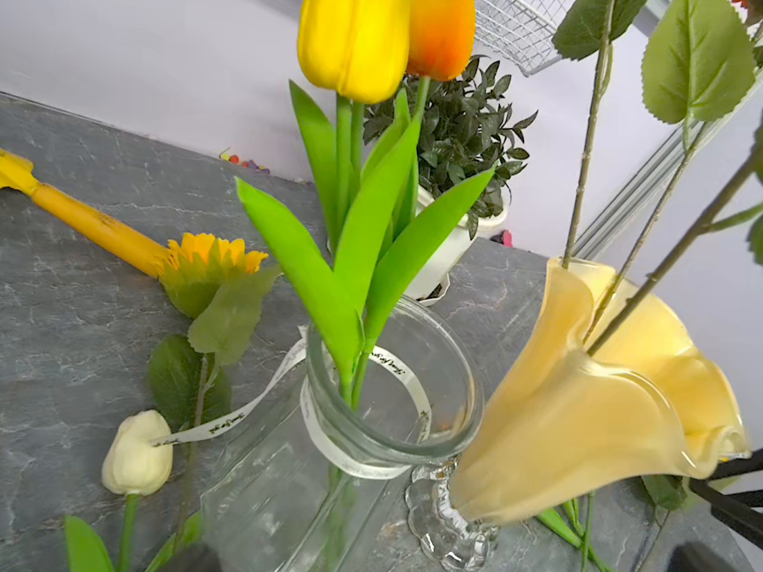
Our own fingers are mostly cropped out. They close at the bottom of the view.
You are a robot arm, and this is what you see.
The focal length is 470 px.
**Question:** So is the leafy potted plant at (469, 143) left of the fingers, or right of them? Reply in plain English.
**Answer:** I'm going with right.

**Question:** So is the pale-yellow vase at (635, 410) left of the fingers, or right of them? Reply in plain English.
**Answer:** I'm going with right.

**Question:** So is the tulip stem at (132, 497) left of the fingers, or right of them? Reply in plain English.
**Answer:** I'm going with left.

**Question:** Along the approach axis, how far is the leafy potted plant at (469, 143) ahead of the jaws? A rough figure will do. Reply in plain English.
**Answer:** 40 cm more.

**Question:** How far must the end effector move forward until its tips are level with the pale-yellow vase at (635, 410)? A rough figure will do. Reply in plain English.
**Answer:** Close to 13 cm.

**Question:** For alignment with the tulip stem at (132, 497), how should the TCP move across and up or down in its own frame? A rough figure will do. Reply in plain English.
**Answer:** The in-plane displacement from the gripper axis to the tulip stem at (132, 497) amounts to 18 cm left and 13 cm down.

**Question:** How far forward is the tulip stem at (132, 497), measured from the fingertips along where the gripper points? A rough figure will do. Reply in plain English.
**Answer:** 13 cm in the pointing direction.

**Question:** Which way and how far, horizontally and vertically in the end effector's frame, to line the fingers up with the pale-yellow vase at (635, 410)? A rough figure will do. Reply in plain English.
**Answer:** Move the gripper 10 cm right and 6 cm down.

